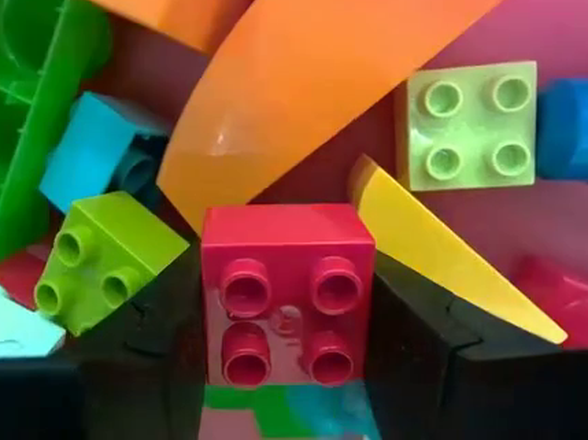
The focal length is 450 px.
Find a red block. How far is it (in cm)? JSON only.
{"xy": [289, 254], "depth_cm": 8.5}
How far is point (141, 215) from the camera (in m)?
0.115
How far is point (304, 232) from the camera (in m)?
0.089
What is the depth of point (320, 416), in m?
0.109
